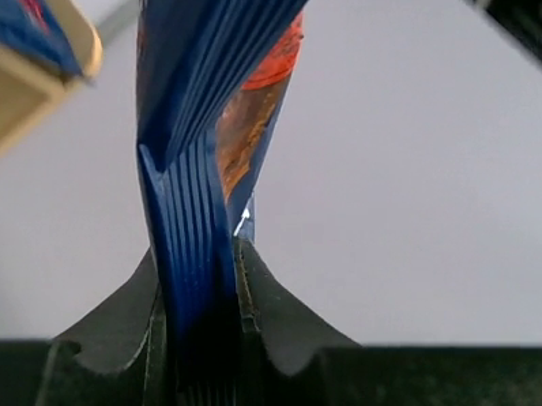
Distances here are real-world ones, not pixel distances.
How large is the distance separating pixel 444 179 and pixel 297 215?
0.224 meters

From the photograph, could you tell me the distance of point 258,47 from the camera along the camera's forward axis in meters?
0.081

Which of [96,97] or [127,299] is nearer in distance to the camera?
[127,299]

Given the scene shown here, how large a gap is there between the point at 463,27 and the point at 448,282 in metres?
0.391

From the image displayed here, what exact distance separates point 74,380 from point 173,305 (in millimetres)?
58

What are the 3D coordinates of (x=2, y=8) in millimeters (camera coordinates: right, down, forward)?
(-189, -137, 350)

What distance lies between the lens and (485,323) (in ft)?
2.567

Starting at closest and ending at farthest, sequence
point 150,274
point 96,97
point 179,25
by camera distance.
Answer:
point 179,25 → point 150,274 → point 96,97

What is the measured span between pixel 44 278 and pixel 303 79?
0.547 m

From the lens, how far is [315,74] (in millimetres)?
862

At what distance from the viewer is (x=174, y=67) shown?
0.258ft

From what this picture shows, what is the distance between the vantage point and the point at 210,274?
0.096 m

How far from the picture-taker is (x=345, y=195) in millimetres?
830

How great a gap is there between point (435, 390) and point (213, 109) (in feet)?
0.202

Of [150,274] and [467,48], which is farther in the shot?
[467,48]

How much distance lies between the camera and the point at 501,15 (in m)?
2.442

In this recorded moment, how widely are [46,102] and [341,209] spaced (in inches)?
19.27

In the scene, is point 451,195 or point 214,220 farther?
point 451,195

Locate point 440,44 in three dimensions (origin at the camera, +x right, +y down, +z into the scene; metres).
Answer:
(0.262, -0.247, 0.844)

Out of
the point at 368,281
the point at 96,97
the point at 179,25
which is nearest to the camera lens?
the point at 179,25

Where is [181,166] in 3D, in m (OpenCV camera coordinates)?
(-0.015, -0.006, 0.088)

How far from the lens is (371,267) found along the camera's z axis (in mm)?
811

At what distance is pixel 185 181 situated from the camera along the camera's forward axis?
89 millimetres
